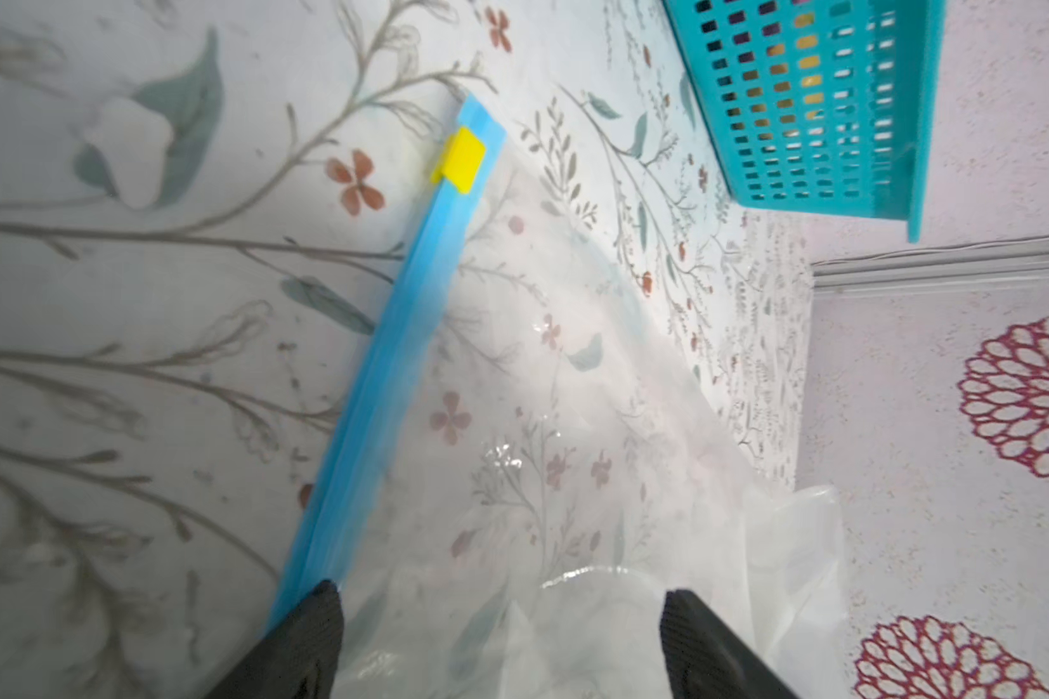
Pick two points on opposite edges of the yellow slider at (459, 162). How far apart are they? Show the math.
Real span ≈ 1.6 cm
Endpoints: (450, 182), (474, 133)
Span in pixels = √((474 − 450)² + (182 − 133)²) = 55 px
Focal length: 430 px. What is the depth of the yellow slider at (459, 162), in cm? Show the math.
Depth = focal length × real span / span in pixels = 430 × 1.6 / 55 = 12.5 cm
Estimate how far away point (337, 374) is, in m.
0.099
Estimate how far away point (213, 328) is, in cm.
8.0
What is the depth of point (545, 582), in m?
0.162
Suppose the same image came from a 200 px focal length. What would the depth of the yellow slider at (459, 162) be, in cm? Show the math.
Depth = focal length × real span / span in pixels = 200 × 1.6 / 55 = 5.8 cm
